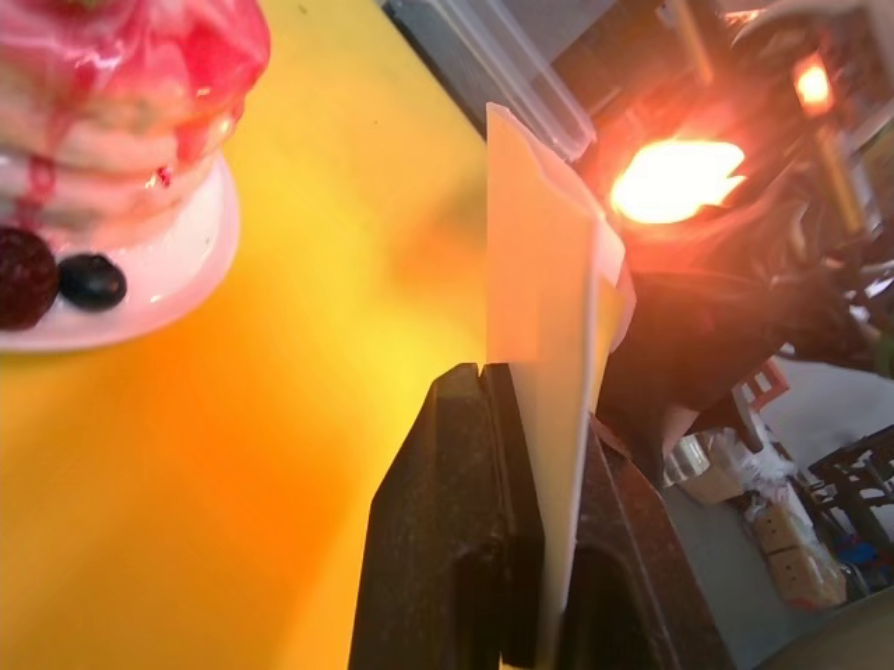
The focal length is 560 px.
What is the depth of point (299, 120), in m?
0.254
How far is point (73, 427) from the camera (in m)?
0.119
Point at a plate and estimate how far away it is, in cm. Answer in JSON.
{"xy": [178, 265], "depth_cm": 13.5}
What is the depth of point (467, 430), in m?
0.069
